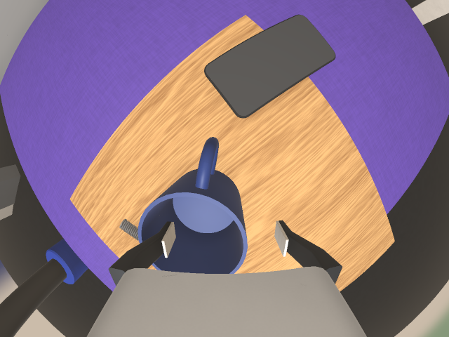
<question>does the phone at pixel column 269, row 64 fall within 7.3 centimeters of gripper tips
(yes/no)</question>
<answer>No</answer>
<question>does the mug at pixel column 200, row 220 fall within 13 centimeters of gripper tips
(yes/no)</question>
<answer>Yes</answer>
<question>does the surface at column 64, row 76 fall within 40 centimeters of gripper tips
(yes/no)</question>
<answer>Yes</answer>
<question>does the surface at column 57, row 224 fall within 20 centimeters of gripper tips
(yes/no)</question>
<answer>No</answer>
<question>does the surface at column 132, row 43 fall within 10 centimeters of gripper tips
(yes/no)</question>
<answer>No</answer>
